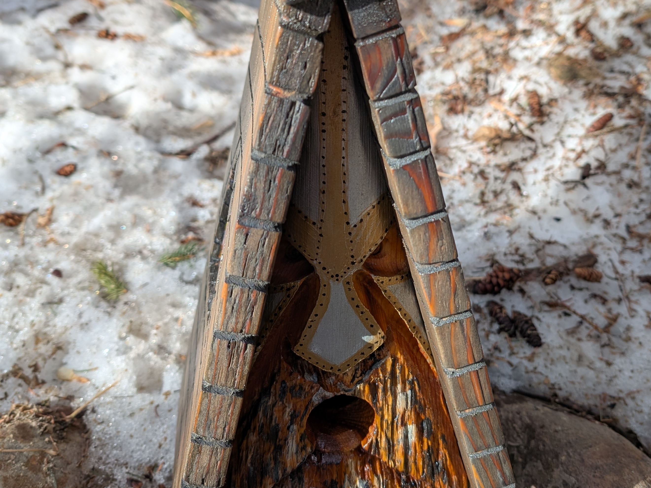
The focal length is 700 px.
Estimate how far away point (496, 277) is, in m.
0.501
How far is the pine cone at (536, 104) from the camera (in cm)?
84.0
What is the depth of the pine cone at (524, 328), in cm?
56.5
